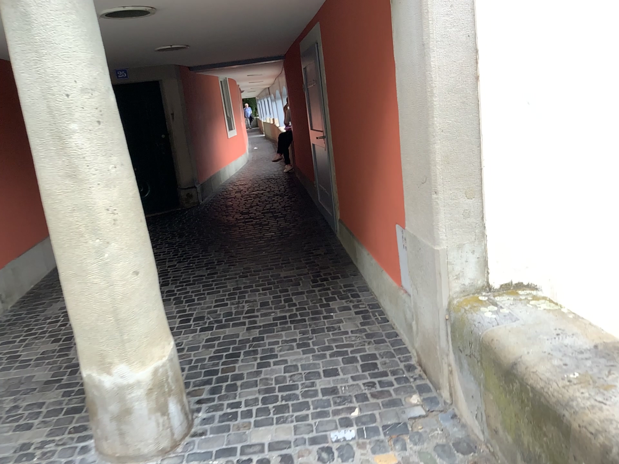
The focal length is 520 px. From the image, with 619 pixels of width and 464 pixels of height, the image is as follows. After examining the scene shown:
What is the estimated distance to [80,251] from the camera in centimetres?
208

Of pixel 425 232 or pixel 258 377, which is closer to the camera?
pixel 425 232

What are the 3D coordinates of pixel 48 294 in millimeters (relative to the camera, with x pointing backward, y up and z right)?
(-4633, -562, -2297)

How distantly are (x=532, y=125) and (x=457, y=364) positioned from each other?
42.7 inches

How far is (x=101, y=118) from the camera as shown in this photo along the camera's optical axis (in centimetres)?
206

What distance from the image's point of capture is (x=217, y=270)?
4656 millimetres

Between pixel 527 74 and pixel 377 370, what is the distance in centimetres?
163

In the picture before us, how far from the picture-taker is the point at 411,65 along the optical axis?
2.17m

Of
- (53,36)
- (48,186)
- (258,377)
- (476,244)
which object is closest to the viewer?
(53,36)

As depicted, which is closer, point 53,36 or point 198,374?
point 53,36

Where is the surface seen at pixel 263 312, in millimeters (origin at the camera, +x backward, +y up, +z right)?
(-3686, -568, -290)

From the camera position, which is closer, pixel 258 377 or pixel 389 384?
pixel 389 384

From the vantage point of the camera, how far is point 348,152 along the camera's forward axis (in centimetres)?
422

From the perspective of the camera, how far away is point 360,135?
367 centimetres

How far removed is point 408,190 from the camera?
2.45 meters

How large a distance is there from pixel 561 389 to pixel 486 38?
4.52 ft

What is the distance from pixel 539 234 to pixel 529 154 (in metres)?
0.37

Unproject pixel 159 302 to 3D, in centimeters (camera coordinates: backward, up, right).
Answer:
(-235, -32, -66)

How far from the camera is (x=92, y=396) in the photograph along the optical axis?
2459 mm

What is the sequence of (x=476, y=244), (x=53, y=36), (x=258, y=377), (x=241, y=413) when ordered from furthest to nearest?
(x=258, y=377) → (x=241, y=413) → (x=476, y=244) → (x=53, y=36)

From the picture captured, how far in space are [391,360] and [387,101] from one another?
1423 mm

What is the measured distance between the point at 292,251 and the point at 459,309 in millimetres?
2858

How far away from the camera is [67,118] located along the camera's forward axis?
2018 mm
